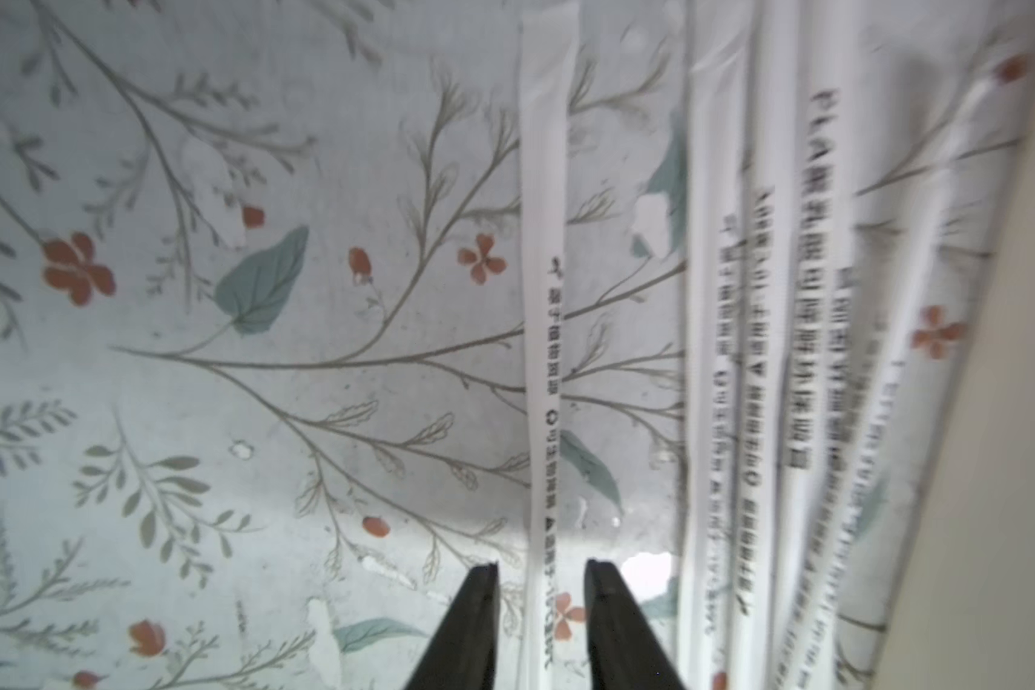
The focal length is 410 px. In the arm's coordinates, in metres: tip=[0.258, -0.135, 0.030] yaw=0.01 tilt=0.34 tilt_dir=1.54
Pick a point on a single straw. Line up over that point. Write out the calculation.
Single straw: pixel (543, 247)
Going straight down, the gripper lands at: (552, 533)
Error right in the picture ≈ -0.002 m
Error up in the picture ≈ 0.075 m
Picture right, in the arm's axes = (cos(yaw), sin(yaw)) = (cos(0.01), sin(0.01)) = (1.000, 0.010)
Picture up, in the arm's axes = (-sin(yaw), cos(yaw)) = (-0.010, 1.000)
Move = error right · picture right + error up · picture up = -0.002 · (1.000, 0.010) + 0.075 · (-0.010, 1.000) = (-0.003, 0.075) m
Goal = tip + move = (0.258, -0.135) + (-0.003, 0.075) = (0.255, -0.060) m
Length of the move = √((-0.003)² + 0.075²) = 0.075 m
Lined up before the move (within 0.02 m)? 0.075 ≥ 0.02, so no
